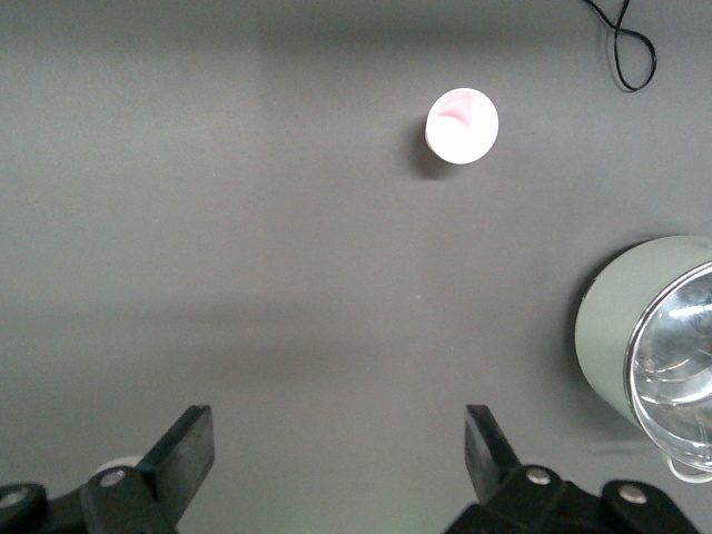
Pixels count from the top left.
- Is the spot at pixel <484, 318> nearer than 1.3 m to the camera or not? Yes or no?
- Yes.
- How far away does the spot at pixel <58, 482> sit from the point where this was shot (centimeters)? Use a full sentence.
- The camera sees the spot at pixel <58, 482> at a depth of 64.0 cm.
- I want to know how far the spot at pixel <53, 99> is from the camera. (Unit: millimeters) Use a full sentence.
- The spot at pixel <53, 99> is at a depth of 532 mm.
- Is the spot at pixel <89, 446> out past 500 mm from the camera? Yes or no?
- Yes.
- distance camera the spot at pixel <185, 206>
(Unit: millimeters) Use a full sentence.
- The spot at pixel <185, 206> lies at roughly 557 mm from the camera.
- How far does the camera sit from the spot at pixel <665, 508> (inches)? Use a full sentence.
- Along the camera's viewing axis, the spot at pixel <665, 508> is 3.6 in out.
